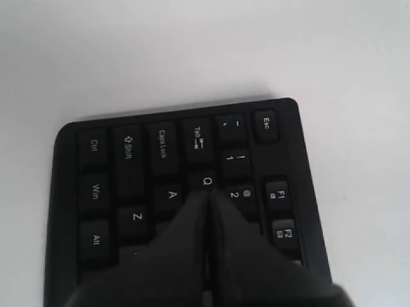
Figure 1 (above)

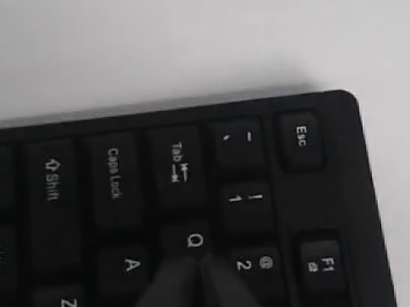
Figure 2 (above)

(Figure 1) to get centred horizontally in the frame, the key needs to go right.
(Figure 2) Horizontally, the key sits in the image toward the left.
